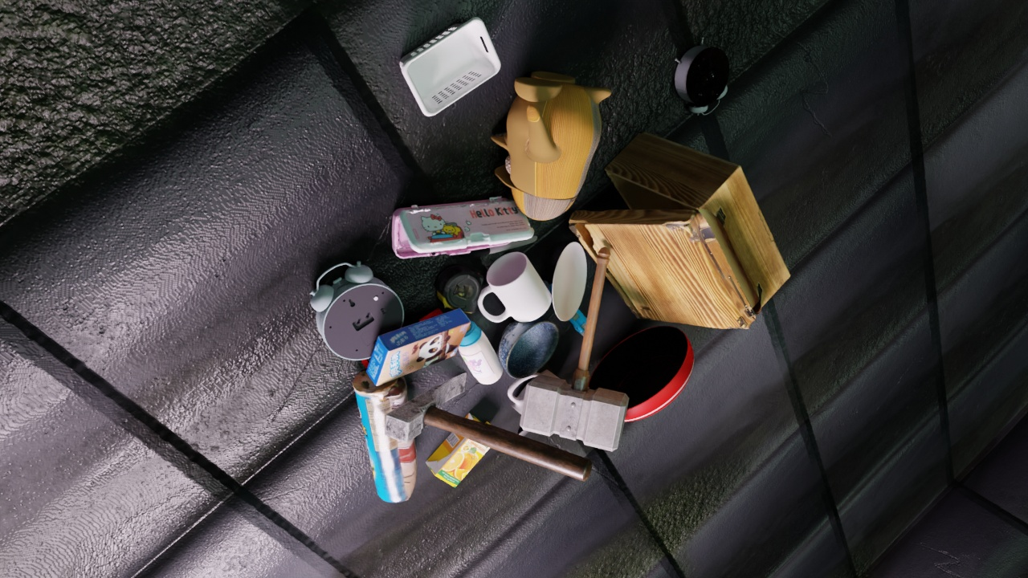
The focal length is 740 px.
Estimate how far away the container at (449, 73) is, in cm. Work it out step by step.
Edges: (411, 91), (491, 40)
Physical size ≈ 12.8 cm
Size in pixels = √((491 − 411)² + (91 − 40)²) = 95 px
Distance from the camera = focal length × physical size ÷ size in pixels = 740 × 12.8 ÷ 95 = 99.7 cm
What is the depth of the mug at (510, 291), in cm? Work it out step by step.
Edges: (477, 299), (551, 299)
Physical size ≈ 11.9 cm
Size in pixels = 551 − 477 = 74 px
Distance from the camera = focal length × physical size ÷ size in pixels = 740 × 11.9 ÷ 74 = 119.0 cm
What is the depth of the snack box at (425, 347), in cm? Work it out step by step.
Edges: (368, 365), (471, 323)
Physical size ≈ 17.0 cm
Size in pixels = √((471 − 368)² + (365 − 323)²) = 111 px
Distance from the camera = focal length × physical size ÷ size in pixels = 740 × 17.0 ÷ 111 = 113.3 cm
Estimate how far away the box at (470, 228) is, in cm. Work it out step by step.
Edges: (391, 234), (529, 221)
Physical size ≈ 20.3 cm
Size in pixels = √((529 − 391)² + (234 − 221)²) = 139 px
Distance from the camera = focal length × physical size ÷ size in pixels = 740 × 20.3 ÷ 139 = 108.1 cm
